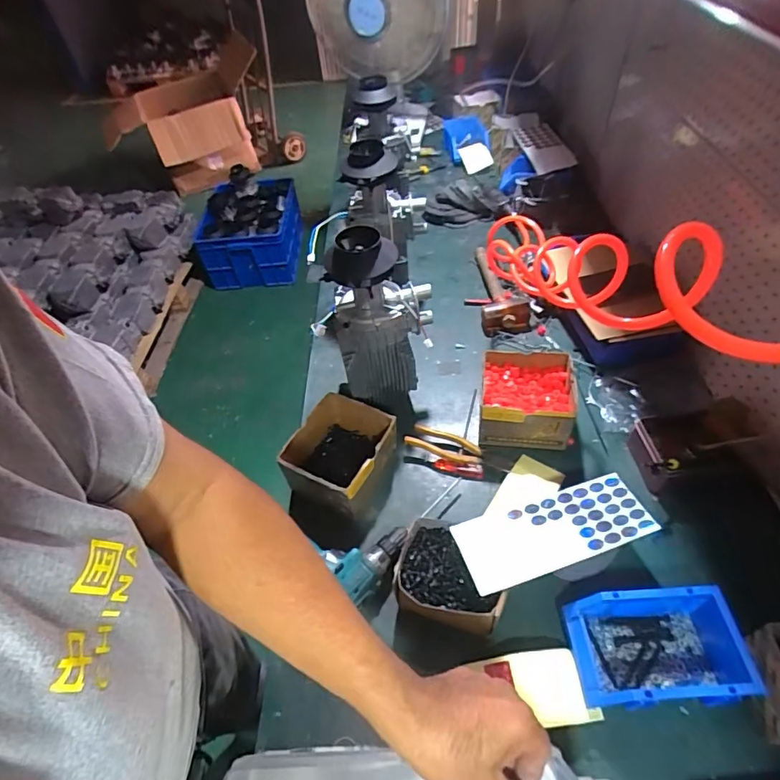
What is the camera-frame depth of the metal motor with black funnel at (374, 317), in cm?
79.3
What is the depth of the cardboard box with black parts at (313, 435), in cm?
77.5
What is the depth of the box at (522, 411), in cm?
82.4
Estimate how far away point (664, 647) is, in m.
0.538
